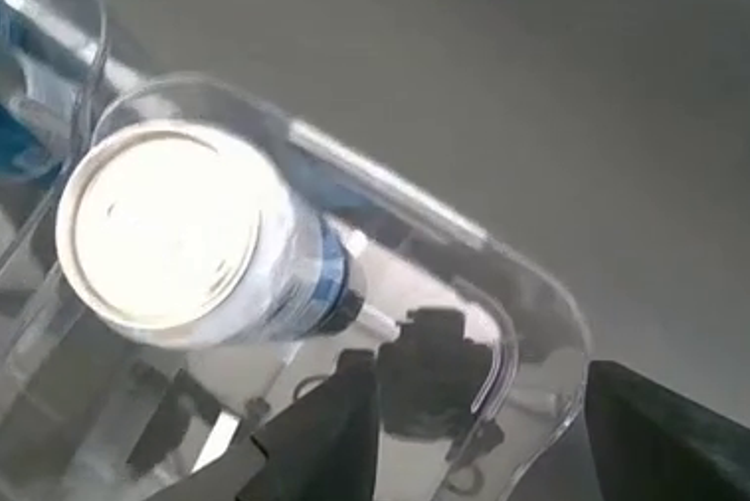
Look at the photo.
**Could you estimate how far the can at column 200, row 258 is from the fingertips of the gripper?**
I estimate 9.6 centimeters.

